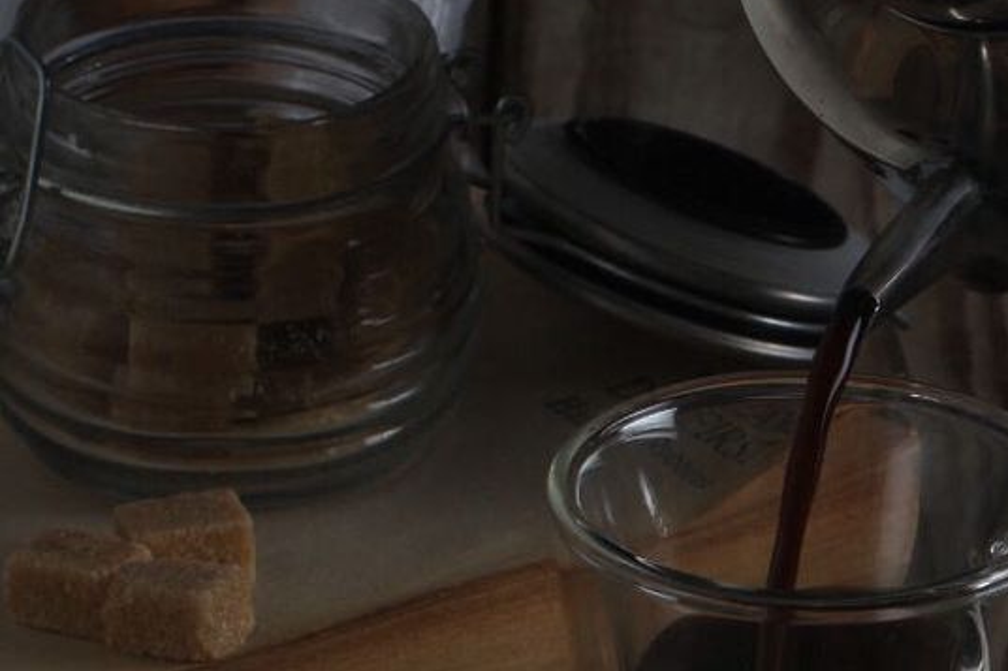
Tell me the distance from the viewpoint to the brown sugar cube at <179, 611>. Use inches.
Somewhere near 29 inches.
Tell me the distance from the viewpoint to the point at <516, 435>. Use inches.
Somewhere near 32 inches.
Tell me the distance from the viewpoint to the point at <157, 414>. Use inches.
Somewhere near 31 inches.
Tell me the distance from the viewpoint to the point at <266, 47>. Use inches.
Somewhere near 32 inches.
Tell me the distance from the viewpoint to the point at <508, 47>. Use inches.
Somewhere near 42 inches.
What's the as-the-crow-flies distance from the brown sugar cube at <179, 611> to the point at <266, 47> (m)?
That's roughly 0.15 meters.
